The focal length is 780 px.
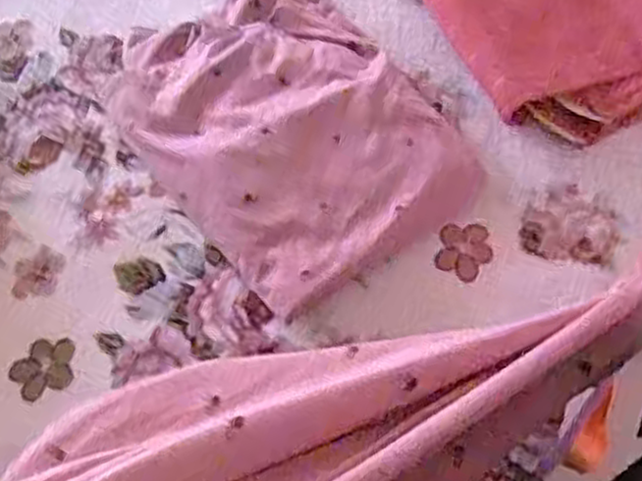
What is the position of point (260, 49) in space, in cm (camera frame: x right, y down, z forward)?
(-5.9, -18.8, 76.6)

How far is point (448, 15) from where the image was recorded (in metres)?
0.809

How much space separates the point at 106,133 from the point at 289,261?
0.239 metres

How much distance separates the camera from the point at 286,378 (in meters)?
0.467

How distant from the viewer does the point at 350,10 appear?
819 millimetres

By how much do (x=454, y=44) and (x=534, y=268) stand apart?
0.242 metres

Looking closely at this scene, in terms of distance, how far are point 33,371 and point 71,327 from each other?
1.95 inches

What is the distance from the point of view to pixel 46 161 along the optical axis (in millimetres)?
762

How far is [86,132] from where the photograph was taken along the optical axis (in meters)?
0.776

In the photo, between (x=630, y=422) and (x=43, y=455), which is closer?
(x=43, y=455)

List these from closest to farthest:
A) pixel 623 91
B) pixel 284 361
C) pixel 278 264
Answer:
1. pixel 284 361
2. pixel 278 264
3. pixel 623 91

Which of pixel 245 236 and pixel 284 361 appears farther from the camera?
pixel 245 236

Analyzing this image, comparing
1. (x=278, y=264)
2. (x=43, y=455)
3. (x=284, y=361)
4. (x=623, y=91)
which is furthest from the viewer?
(x=623, y=91)

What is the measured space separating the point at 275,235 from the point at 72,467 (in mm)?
340

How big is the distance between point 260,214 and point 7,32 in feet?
1.172

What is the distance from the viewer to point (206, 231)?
0.712m

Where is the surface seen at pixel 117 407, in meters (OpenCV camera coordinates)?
(-0.118, 0.097, 0.447)

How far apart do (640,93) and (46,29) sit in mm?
610

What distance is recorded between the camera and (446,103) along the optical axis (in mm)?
775

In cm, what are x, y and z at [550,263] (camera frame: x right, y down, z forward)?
(21.1, 2.1, 73.7)

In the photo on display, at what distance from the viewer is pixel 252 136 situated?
72.9 centimetres

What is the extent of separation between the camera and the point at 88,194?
2.450 ft
